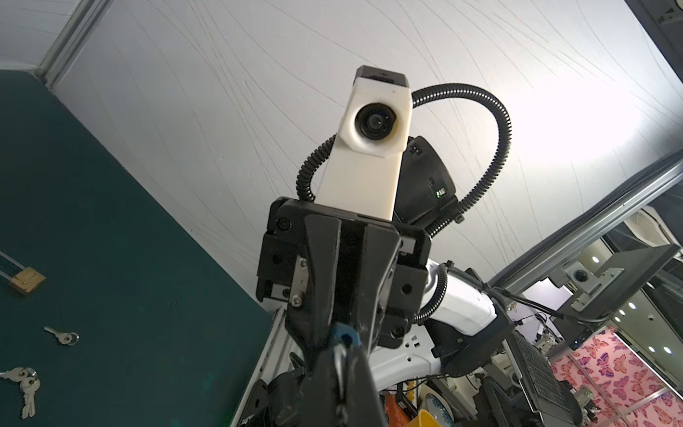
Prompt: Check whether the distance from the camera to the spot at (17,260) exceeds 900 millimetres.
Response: no

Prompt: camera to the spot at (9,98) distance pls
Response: 564 millimetres

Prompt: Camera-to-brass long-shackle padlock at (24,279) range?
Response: 417 millimetres

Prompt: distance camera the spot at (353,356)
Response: 92 millimetres

